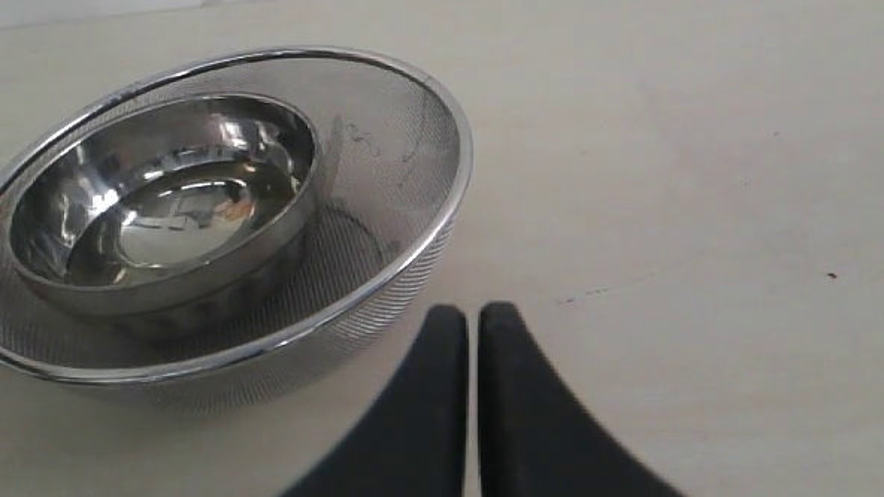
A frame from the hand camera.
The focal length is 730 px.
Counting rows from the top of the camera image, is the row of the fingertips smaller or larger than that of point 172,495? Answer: Smaller.
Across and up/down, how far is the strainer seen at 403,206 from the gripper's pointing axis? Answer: Left 3.5 cm / down 8.9 cm.
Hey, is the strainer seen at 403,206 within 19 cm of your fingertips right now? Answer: Nope.
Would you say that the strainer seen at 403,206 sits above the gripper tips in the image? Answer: Yep.
